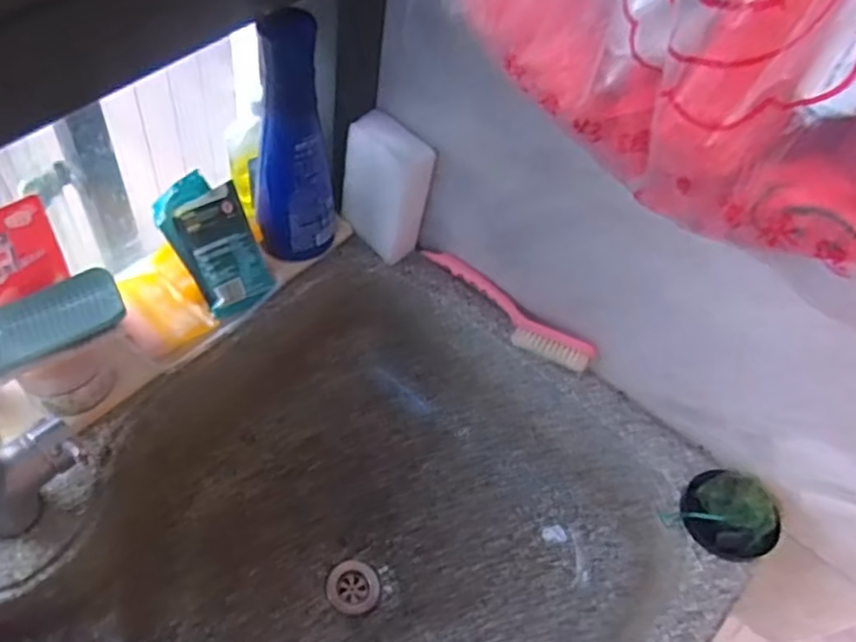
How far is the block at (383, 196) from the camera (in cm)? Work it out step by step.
Edges: (398, 121), (372, 250)
True size ~ 14.1 cm
Apparent size = sqrt((398 - 372)**2 + (250 - 121)**2) = 132 px
Focal length ~ 670 px
Distance = focal length * true size / apparent size = 670 * 14.1 / 132 = 71.6 cm
